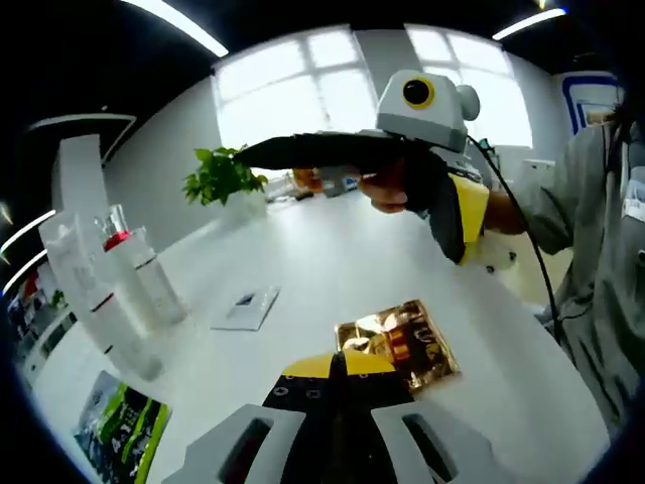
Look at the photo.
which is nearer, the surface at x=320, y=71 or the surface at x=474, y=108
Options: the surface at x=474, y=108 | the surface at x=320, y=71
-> the surface at x=474, y=108
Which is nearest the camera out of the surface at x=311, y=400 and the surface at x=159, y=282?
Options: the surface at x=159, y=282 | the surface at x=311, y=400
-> the surface at x=311, y=400
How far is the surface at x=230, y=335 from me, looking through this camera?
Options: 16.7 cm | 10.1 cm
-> 16.7 cm
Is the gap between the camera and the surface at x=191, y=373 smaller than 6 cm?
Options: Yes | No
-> No
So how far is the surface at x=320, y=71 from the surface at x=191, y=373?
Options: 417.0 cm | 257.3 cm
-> 257.3 cm
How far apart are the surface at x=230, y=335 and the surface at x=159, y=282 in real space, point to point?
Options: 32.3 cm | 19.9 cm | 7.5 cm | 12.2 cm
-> 12.2 cm
